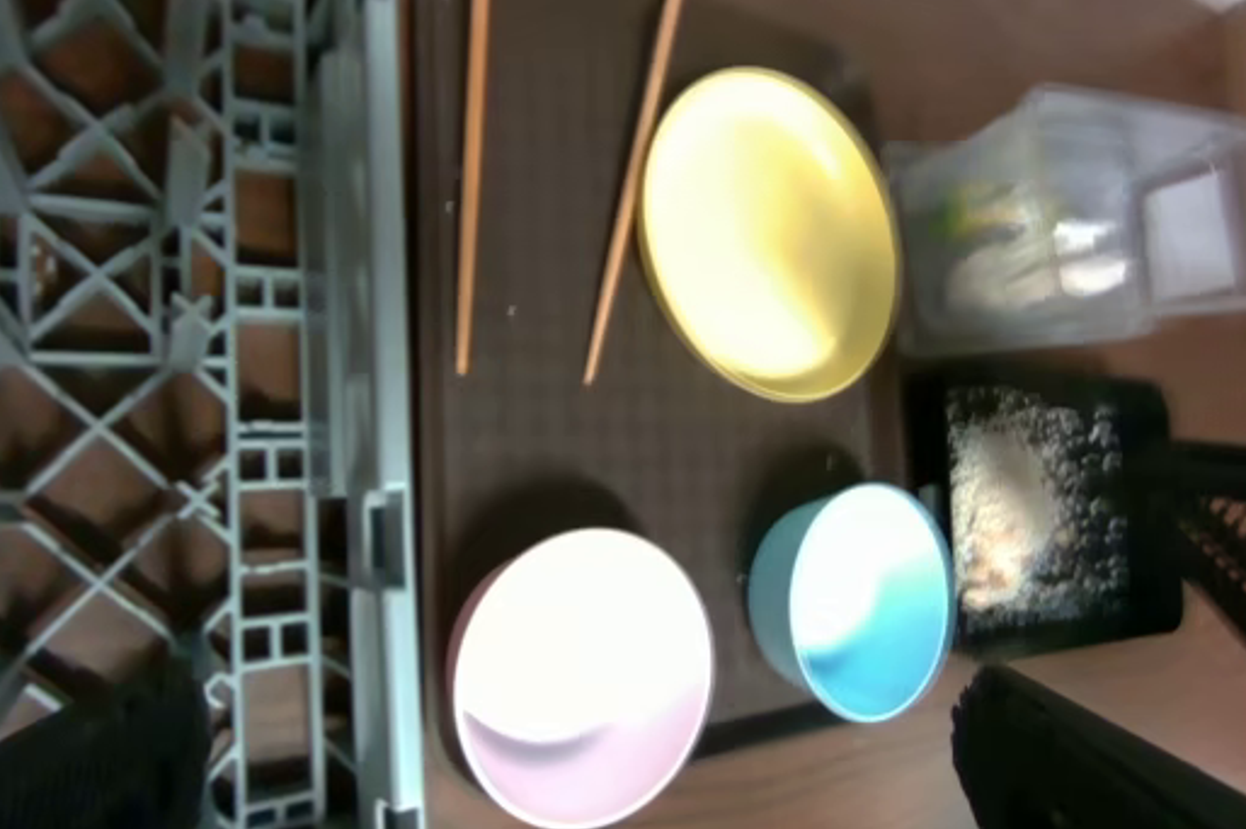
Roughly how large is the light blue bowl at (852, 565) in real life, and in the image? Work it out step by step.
True size ≈ 11.9 cm
Opposite edges: (850, 488), (850, 718)
Size in pixels = 718 − 488 = 230 px
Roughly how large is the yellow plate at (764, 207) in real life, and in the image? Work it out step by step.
True size ≈ 18.4 cm
Opposite edges: (769, 71), (769, 398)
Size in pixels = 398 − 71 = 327 px
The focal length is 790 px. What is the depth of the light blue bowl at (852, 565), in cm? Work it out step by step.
Distance = focal length × true size / size in pixels = 790 × 11.9 / 230 = 40.9 cm
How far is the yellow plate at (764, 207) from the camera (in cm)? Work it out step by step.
Distance = focal length × true size / size in pixels = 790 × 18.4 / 327 = 44.5 cm
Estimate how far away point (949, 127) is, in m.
0.551
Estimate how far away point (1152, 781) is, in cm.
6.5
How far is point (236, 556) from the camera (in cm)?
29.0
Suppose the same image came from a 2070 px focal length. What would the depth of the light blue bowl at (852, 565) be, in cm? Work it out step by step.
Distance = focal length × true size / size in pixels = 2070 × 11.9 / 230 = 107.1 cm
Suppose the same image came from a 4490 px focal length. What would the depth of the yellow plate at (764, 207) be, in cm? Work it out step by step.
Distance = focal length × true size / size in pixels = 4490 × 18.4 / 327 = 252.6 cm
